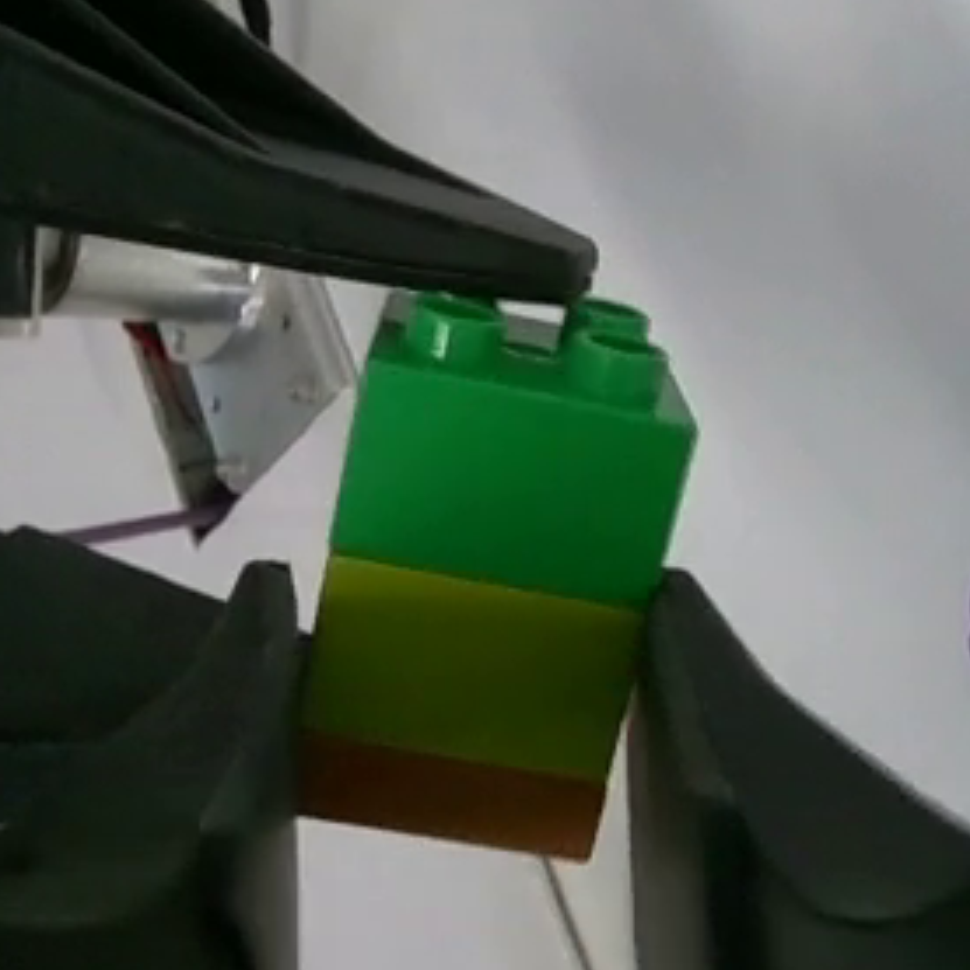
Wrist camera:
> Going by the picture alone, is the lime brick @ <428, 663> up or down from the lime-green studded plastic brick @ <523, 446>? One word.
down
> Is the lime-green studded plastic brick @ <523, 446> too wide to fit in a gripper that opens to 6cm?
no
